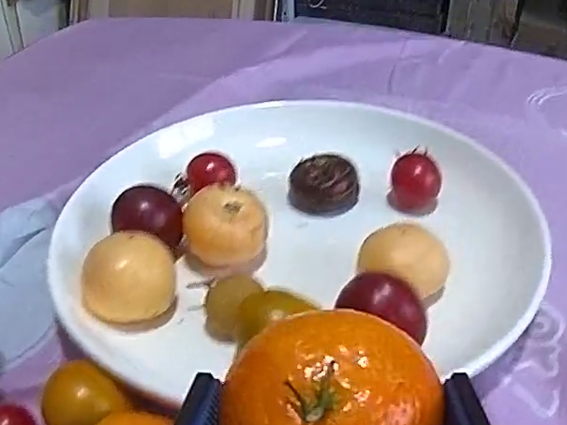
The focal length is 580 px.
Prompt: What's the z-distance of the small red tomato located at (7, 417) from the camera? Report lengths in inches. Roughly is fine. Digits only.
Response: 8

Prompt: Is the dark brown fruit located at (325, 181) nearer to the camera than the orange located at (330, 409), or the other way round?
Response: orange

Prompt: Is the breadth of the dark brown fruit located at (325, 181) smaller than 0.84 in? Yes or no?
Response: no

